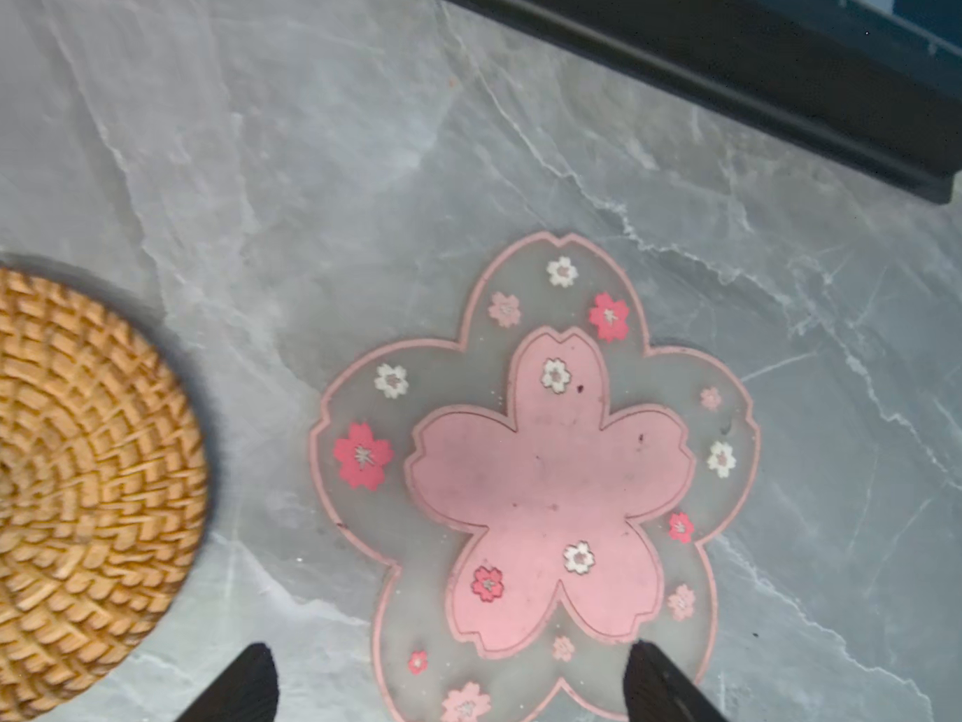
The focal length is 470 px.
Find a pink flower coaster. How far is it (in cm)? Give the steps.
Pixel: (519, 479)
Edge pixels: (481, 277), (619, 719)
Apparent span = √((619 - 481)² + (719 - 277)²) = 463 px
True span ≈ 14.7 cm
Depth = focal length × true span / apparent span = 470 × 14.7 / 463 = 14.9 cm
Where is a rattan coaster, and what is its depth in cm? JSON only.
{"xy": [1, 470], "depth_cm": 11.9}
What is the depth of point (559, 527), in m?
0.155
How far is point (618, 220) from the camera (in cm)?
16.2
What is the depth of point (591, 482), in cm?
15.8
